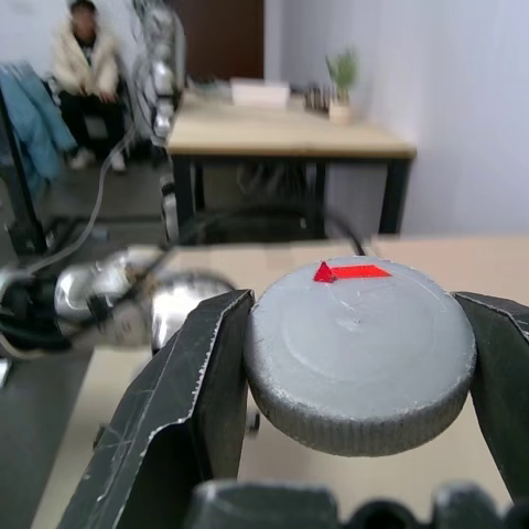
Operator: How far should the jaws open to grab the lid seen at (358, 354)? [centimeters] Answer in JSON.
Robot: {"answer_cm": 4.5}
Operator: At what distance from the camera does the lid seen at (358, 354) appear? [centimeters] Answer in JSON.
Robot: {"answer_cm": 8.4}
